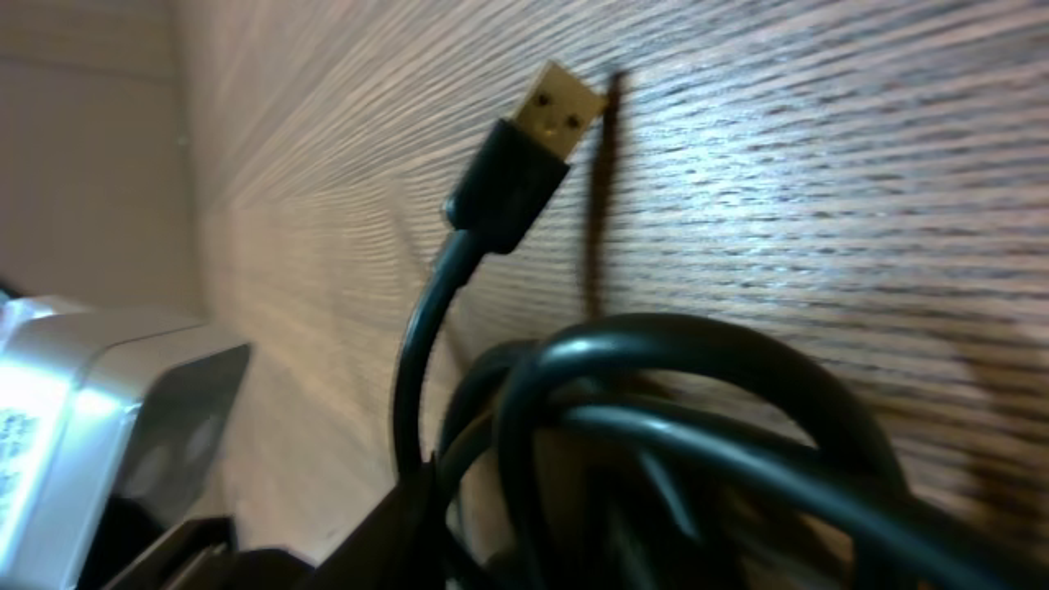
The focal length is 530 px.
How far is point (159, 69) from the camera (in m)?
0.61
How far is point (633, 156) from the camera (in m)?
0.09
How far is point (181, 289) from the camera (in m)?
0.65
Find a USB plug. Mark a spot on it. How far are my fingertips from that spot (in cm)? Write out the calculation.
Where the fingertips would meet: pixel (518, 489), depth ≈ 9.5 cm
USB plug: pixel (518, 169), depth ≈ 8.5 cm
Ahead = object depth - fingertip depth = 8.5 - 9.5 = -1.0 cm
Right of the fingertips ≈ 0.0 cm
Down from the fingertips ≈ -5.5 cm
Straight-line distance = √(ahead² + right² + down²) = √((-1.0)² + 0.0² + (-5.5)²) = 5.6 cm
